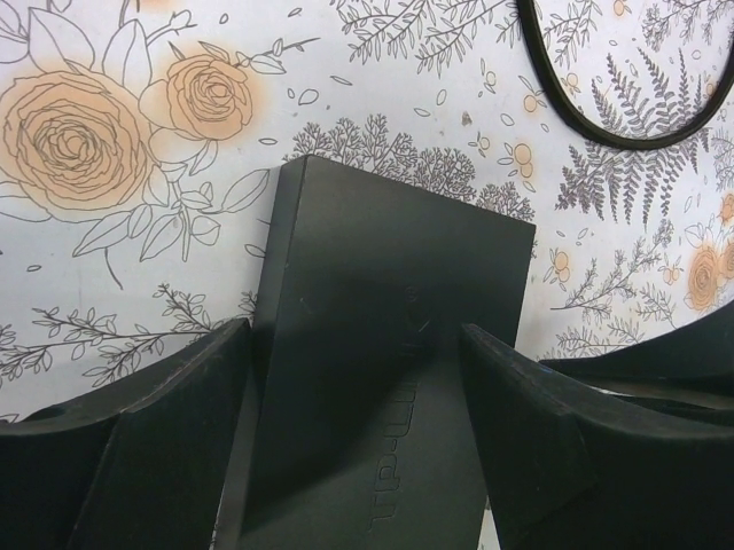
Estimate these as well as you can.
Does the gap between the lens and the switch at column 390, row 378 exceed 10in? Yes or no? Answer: No.
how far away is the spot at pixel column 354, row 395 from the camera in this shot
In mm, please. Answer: 146mm.
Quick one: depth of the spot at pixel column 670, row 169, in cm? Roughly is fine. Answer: 27cm.
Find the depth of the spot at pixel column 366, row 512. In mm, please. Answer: 153mm.
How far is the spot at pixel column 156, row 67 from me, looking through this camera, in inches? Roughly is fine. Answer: 5in.
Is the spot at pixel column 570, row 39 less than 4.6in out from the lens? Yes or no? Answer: No.
